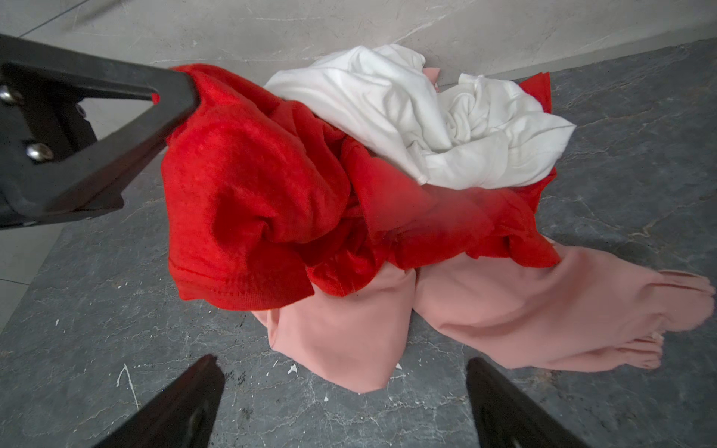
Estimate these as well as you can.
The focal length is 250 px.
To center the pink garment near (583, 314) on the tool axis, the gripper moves 171mm right and 45mm down.
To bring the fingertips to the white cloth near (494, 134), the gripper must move 152mm right, 50mm up and 195mm forward.
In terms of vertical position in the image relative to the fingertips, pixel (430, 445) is further down.
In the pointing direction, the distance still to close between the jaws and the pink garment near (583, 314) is 67mm.
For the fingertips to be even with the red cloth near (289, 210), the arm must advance 55mm.
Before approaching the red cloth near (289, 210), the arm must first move 26mm left and 36mm up.
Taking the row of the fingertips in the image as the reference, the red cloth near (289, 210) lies above it.
